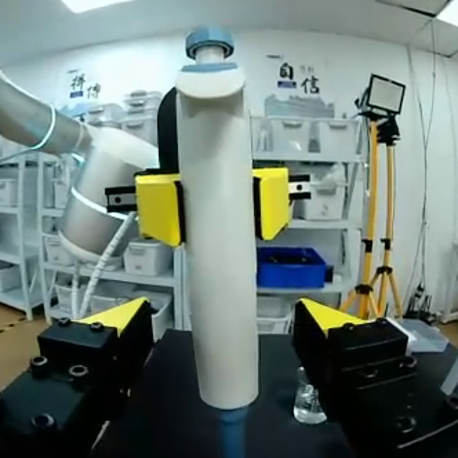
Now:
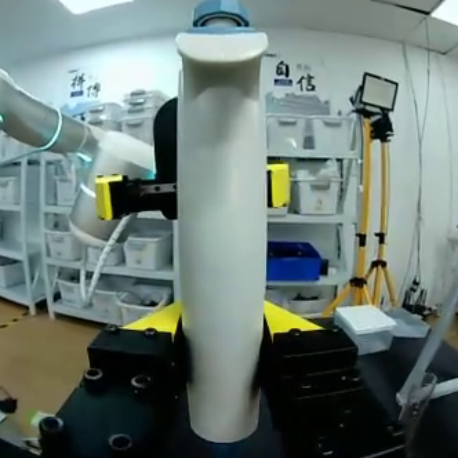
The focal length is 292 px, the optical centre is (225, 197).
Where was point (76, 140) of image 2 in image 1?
[71, 139]
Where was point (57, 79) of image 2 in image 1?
[56, 79]
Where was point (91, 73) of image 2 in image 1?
[91, 74]
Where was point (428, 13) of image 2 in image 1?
[433, 15]
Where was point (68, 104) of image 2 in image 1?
[67, 104]
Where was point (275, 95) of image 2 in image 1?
[278, 98]
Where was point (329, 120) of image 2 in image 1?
[334, 123]
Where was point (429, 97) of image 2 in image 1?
[434, 100]
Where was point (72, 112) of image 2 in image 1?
[71, 113]
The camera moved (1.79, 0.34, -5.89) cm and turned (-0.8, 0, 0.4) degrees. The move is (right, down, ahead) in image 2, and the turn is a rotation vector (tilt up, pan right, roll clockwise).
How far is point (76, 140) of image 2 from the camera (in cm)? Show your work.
Match in image 1: (71, 139)
Lens distortion: too large to triangulate
Estimated depth ≈ 62.6 cm
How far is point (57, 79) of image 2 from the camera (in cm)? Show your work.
Match in image 1: (56, 79)
Lens distortion: too large to triangulate
Estimated depth ≈ 254.7 cm
